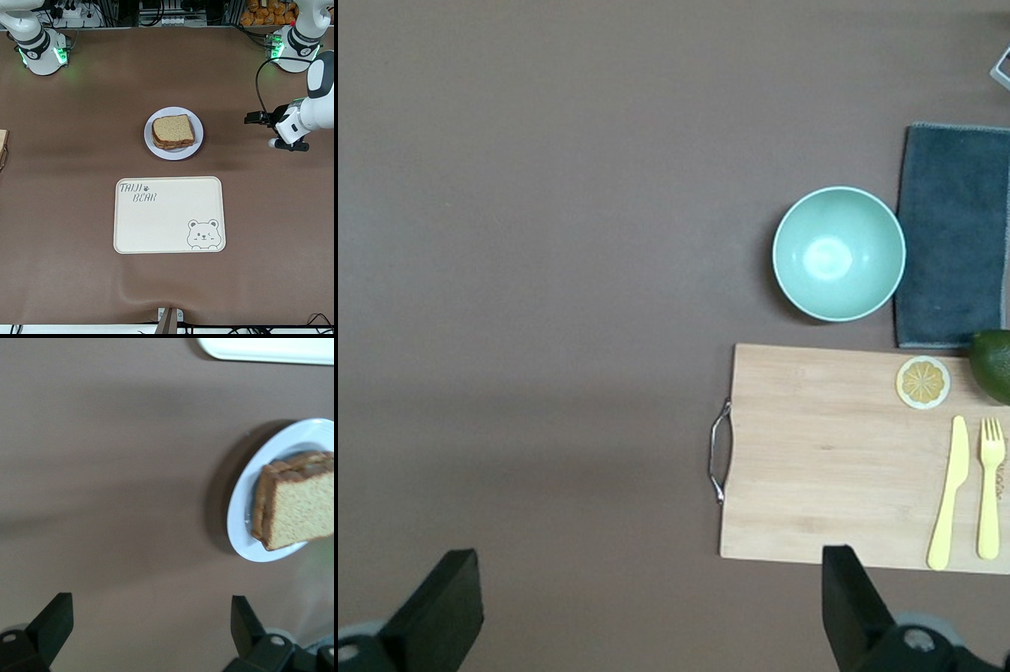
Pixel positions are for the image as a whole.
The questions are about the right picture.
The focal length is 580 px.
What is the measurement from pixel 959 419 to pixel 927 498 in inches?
3.68

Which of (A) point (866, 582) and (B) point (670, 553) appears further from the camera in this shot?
(B) point (670, 553)

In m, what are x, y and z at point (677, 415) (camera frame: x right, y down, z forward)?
(0.004, 0.087, 0.630)

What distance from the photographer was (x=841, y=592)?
0.126 metres

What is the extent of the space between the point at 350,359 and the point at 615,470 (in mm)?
312

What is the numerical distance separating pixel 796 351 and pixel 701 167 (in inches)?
8.66

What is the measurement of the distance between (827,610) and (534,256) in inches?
21.32

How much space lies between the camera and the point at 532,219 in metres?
0.623

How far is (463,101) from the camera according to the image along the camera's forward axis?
61.8cm

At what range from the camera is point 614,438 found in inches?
24.92

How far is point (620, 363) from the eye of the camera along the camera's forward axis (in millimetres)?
629

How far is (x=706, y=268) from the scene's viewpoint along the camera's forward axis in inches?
24.47

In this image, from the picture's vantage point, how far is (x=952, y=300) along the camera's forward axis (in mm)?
613

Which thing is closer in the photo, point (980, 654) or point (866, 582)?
point (866, 582)

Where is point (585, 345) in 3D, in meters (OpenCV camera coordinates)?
(-0.094, 0.011, 0.629)

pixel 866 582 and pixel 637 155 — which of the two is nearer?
pixel 866 582

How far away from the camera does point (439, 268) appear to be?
2.061 ft
